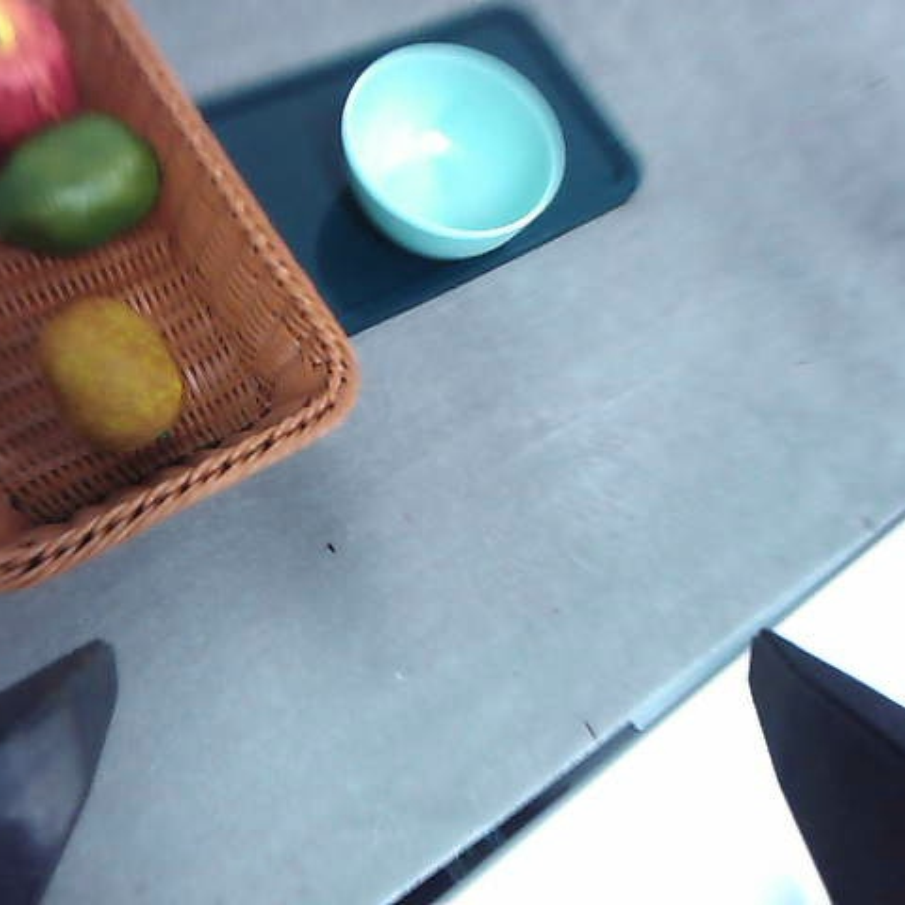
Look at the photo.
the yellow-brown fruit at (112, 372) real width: 5.1 cm
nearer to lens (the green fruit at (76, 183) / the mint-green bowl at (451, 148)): the green fruit
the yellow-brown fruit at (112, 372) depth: 37.7 cm
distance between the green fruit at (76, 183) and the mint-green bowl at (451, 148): 22.2 cm
